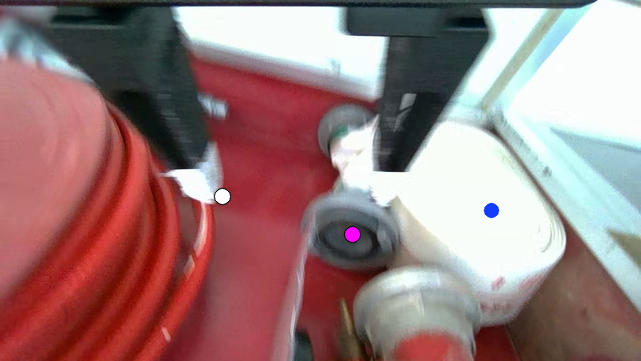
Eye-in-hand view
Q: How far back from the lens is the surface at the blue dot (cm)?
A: 32.9 centimeters.
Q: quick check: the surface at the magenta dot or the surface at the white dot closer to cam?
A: The surface at the magenta dot.
